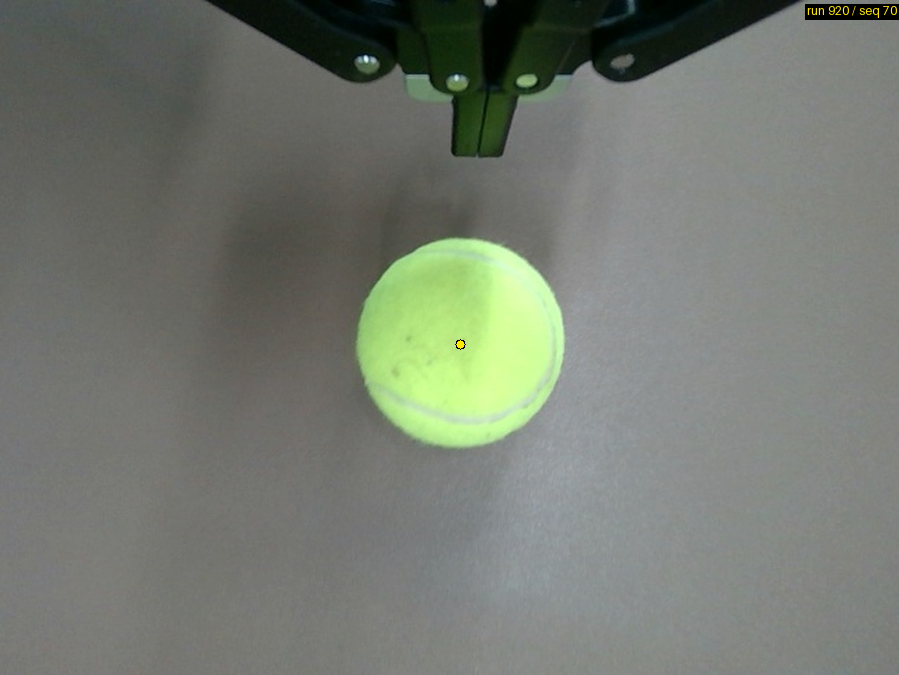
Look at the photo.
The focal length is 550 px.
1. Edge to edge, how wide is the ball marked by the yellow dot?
0.067 m
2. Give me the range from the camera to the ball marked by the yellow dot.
0.160 m
